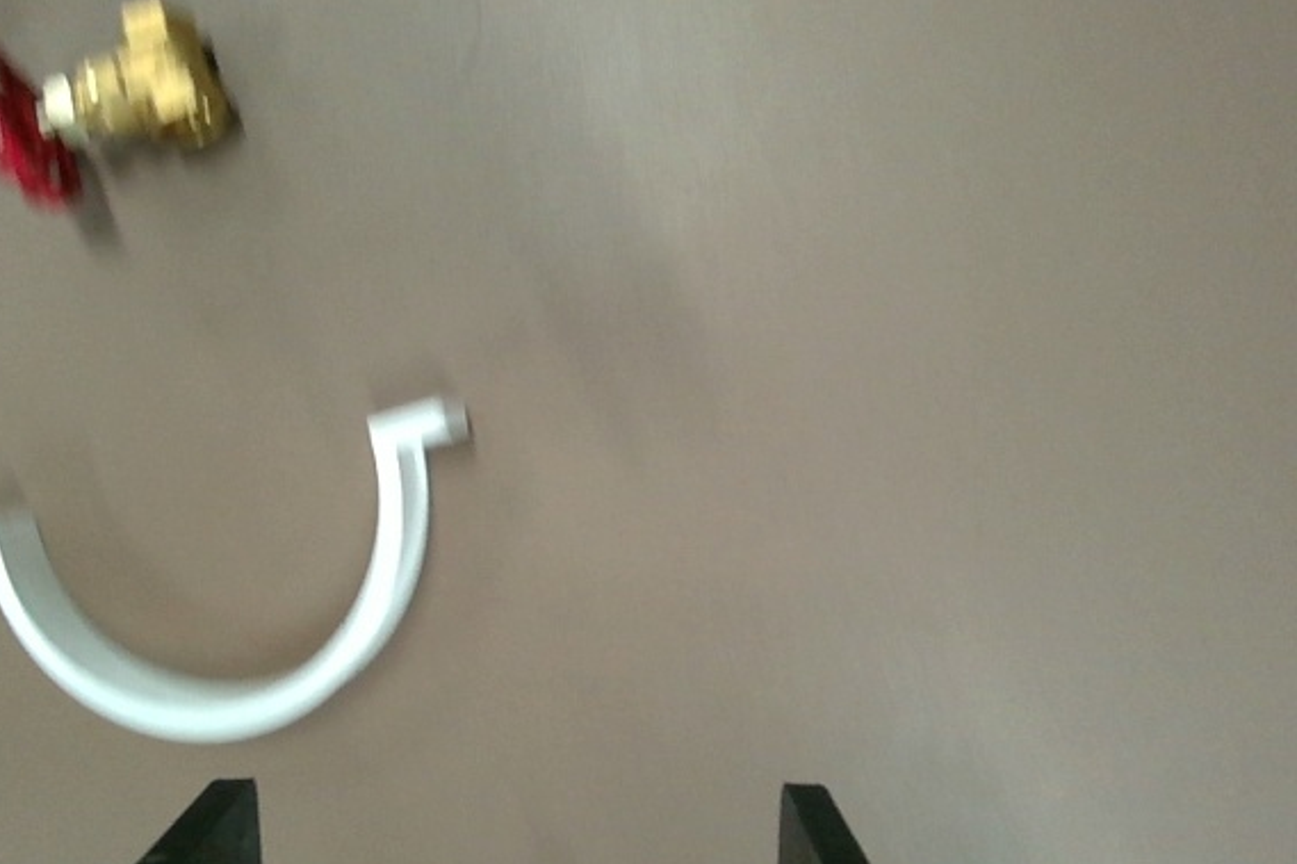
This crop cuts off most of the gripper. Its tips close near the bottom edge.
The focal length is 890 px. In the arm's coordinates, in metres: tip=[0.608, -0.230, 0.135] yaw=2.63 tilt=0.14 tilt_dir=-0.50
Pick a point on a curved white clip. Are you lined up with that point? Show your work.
Curved white clip: at (206, 710)
Spot straight below the gripper: (604, 642)
Error right in the picture ≈ -0.138 m
Error up in the picture ≈ -0.022 m
Picture right, in the arm's axes = (cos(yaw), sin(yaw)) = (cos(2.63), sin(2.63)) = (-0.872, 0.490)
Picture up, in the arm's axes = (-sin(yaw), cos(yaw)) = (-0.490, -0.872)
Move = error right × picture right + error up × picture up = -0.138 × (-0.872, 0.490) + (-0.022) × (-0.490, -0.872) = (0.131, -0.048) m
New position = tip + move = (0.608, -0.230) + (0.131, -0.048) = (0.739, -0.278) m
Length of the move = √(0.131² + (-0.048)²) = 0.140 m
Lined up (within 0.02 m)? 0.140 ≥ 0.02, so no
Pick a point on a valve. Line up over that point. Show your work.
Valve: at (147, 103)
Spot straight below the gripper: (604, 642)
Error right in the picture ≈ -0.145 m
Error up in the picture ≈ 0.181 m
Picture right, in the arm's axes = (cos(yaw), sin(yaw)) = (cos(2.63), sin(2.63)) = (-0.872, 0.490)
Picture up, in the arm's axes = (-sin(yaw), cos(yaw)) = (-0.490, -0.872)
Move = error right × picture right + error up × picture up = -0.145 × (-0.872, 0.490) + 0.181 × (-0.490, -0.872) = (0.038, -0.229) m
New position = tip + move = (0.608, -0.230) + (0.038, -0.229) = (0.646, -0.459) m
Length of the move = √(0.038² + (-0.229)²) = 0.232 m
Lined up before the move (within 0.02 m)? 0.232 ≥ 0.02, so no
